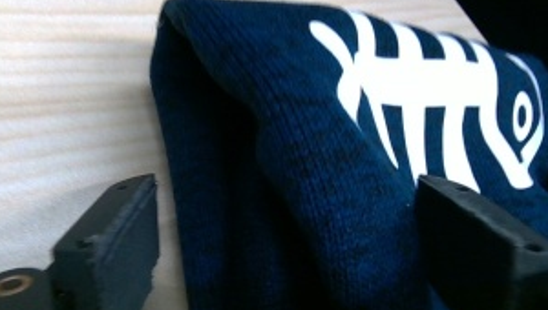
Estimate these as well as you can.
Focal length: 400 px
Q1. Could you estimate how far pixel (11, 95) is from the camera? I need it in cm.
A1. Approx. 10.9 cm

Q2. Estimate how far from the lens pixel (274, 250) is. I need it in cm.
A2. Approx. 8.9 cm

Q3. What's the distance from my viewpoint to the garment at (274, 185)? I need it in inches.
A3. Approx. 3.3 in

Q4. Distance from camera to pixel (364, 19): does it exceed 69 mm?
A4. Yes

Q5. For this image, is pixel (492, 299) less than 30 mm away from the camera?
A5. No

